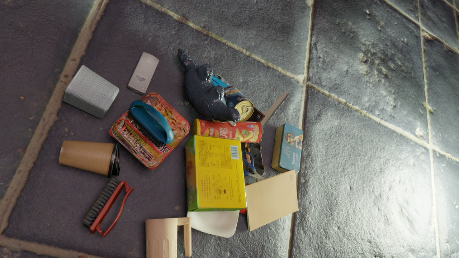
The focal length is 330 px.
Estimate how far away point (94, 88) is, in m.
0.834
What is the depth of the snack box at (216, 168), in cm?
95.2
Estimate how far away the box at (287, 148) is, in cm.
115.7
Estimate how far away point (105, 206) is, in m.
0.797
